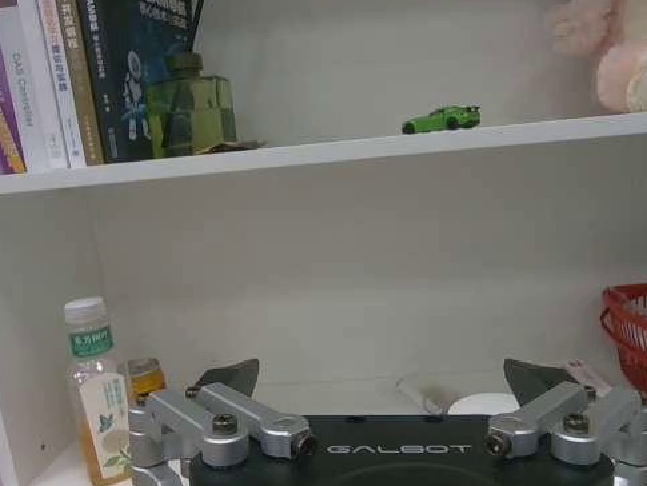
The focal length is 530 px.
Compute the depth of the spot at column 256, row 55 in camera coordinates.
~71.8 centimeters

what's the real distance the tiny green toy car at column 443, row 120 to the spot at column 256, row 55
~32.0 centimeters

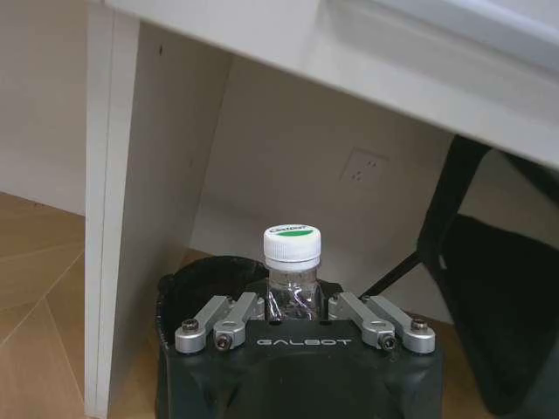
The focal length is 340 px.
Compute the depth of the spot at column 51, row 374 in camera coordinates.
~59.7 centimeters

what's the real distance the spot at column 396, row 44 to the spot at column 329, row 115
~52.5 centimeters

